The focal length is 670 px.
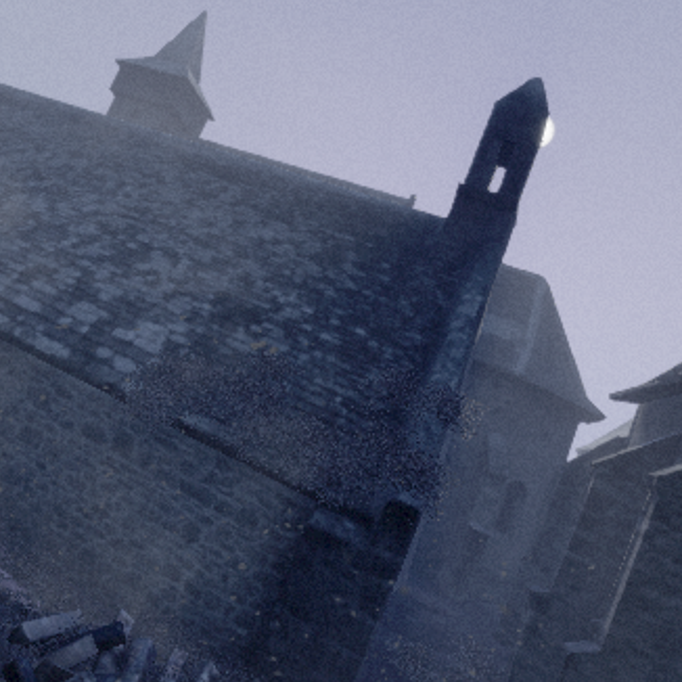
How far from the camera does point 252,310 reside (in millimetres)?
12535

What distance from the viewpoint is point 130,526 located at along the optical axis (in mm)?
10190

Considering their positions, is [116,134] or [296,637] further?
[116,134]

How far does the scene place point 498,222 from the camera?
1567 cm

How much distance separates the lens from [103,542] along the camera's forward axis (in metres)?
10.2

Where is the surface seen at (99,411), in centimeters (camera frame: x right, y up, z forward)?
(-390, -111, 1053)

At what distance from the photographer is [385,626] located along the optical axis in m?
16.3

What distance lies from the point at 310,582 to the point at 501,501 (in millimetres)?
16917

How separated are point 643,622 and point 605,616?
0.57m

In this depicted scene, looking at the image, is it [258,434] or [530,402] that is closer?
[258,434]

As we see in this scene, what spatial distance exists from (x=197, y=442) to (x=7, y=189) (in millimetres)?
8602

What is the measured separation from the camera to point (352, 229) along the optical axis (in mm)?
15577

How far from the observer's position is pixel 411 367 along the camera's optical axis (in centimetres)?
1146

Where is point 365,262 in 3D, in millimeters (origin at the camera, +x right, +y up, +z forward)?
(444, 1740, 14532)

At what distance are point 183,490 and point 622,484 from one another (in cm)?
936

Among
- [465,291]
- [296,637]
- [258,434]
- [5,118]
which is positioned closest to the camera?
[296,637]

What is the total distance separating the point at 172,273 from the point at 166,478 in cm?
445

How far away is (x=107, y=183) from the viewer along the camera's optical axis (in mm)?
15433

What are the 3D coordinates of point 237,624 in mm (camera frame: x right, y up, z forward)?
(-1509, -3823, 9782)

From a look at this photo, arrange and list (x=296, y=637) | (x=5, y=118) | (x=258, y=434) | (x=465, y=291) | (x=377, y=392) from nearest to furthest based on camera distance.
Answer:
(x=296, y=637) < (x=258, y=434) < (x=377, y=392) < (x=465, y=291) < (x=5, y=118)

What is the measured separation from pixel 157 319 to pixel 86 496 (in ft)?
10.6

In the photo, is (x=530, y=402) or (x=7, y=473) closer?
(x=7, y=473)

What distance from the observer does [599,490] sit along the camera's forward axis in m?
15.3
